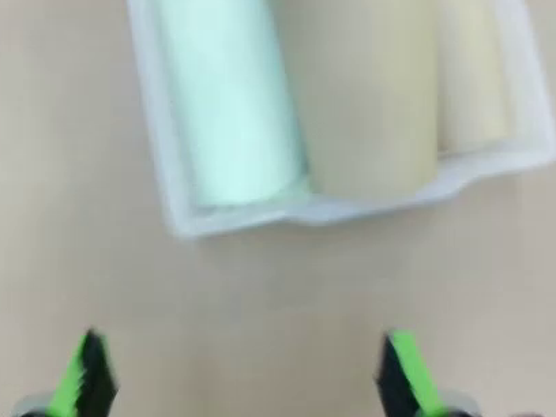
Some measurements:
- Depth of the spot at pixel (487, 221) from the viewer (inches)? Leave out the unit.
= 12.2
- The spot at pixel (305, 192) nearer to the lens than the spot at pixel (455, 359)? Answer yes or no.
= yes
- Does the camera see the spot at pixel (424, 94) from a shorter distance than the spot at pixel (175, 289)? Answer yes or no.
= yes
